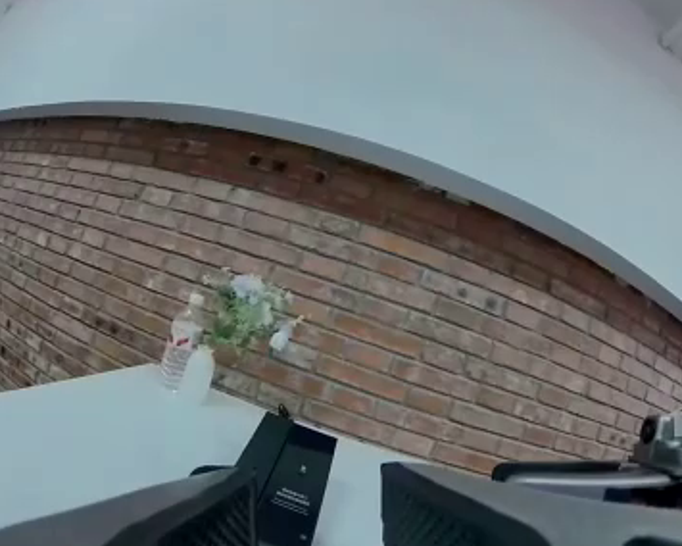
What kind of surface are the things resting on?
They are on a plain white surface that looks like a tabletop.
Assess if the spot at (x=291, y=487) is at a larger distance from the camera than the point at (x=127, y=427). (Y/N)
N
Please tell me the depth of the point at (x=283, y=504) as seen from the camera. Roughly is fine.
0.26 metres
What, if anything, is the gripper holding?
The gripper isn't holding anything; its jaws are open.
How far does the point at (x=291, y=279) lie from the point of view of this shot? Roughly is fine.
0.73 metres
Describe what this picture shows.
A tilted wide-angle view past dark gripper jaws shows a white surface with a black box-like item, a clear bottle with a white cap, a white bottle-like container and a bunch of pale flowers with green leaves, in front of a brick wall.
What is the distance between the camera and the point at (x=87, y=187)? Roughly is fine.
0.80 metres
